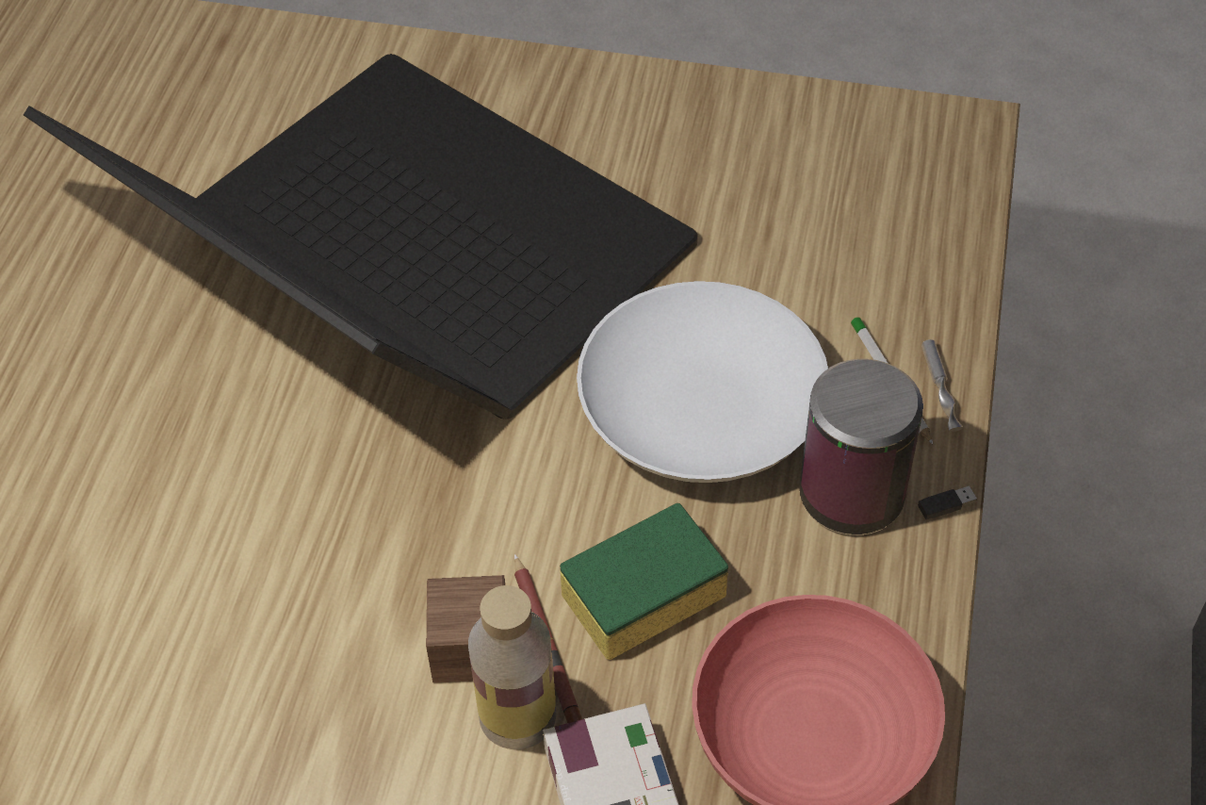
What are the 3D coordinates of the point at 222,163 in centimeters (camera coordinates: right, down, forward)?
(-31.2, -19.6, 148.5)

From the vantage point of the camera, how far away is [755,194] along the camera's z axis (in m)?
1.453

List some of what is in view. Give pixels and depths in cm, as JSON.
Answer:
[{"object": "USB stick", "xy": [946, 502], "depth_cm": 125.8}, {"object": "bowl", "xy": [818, 704], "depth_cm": 116.9}]

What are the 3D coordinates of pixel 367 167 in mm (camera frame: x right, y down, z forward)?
(-190, -190, 1461)

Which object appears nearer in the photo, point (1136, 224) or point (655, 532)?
point (655, 532)

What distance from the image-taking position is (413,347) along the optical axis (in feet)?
4.254

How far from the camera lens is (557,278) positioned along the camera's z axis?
138.6cm

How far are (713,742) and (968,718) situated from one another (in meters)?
0.966

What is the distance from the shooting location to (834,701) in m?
1.170

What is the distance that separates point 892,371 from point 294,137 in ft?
1.852

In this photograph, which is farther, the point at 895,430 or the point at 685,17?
the point at 685,17

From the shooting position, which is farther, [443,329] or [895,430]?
[443,329]

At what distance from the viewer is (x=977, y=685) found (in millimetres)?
2050

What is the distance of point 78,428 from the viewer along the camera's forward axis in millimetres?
1320

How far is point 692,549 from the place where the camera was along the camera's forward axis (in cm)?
120.2

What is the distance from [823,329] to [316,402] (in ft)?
1.256

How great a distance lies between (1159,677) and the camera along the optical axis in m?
2.053

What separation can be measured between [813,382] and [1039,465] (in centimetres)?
101.7
